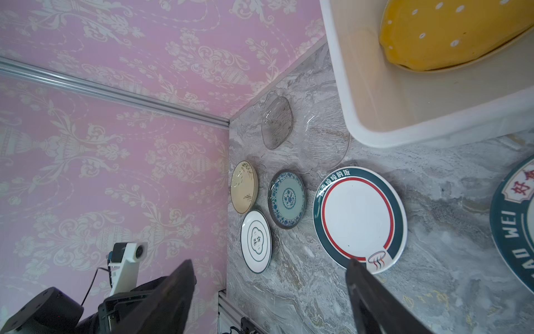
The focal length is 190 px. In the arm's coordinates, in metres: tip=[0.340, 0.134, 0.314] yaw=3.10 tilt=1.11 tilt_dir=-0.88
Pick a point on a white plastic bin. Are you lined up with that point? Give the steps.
White plastic bin: at (473, 112)
Where the gripper would land if lowered straight down: (435, 233)
Gap right in the picture ≈ 0.075 m
Gap up in the picture ≈ 0.086 m
Picture right, in the arm's axes = (cos(yaw), sin(yaw)) = (cos(3.10), sin(3.10)) = (-0.999, 0.042)
Picture up, in the arm's axes = (-sin(yaw), cos(yaw)) = (-0.042, -0.999)
Move = gap right · picture right + gap up · picture up = 0.075 · (-0.999, 0.042) + 0.086 · (-0.042, -0.999) = (-0.079, -0.083) m
Goal = tip + move = (0.340, 0.134) + (-0.079, -0.083) = (0.261, 0.051) m
Distance to move = √((-0.079)² + (-0.083)²) = 0.115 m
Lined up (within 0.02 m)? 0.115 ≥ 0.02, so no
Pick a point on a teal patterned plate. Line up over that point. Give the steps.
Teal patterned plate: at (286, 196)
Where the gripper would land if lowered straight down: (435, 233)
Gap right in the picture ≈ -0.311 m
Gap up in the picture ≈ 0.073 m
Picture right, in the arm's axes = (cos(yaw), sin(yaw)) = (cos(3.10), sin(3.10)) = (-0.999, 0.042)
Picture up, in the arm's axes = (-sin(yaw), cos(yaw)) = (-0.042, -0.999)
Move = gap right · picture right + gap up · picture up = -0.311 · (-0.999, 0.042) + 0.073 · (-0.042, -0.999) = (0.308, -0.086) m
Goal = tip + move = (0.340, 0.134) + (0.308, -0.086) = (0.648, 0.048) m
Distance to move = √(0.308² + (-0.086)²) = 0.320 m
Lined up to begin with (within 0.02 m)? 0.320 ≥ 0.02, so no
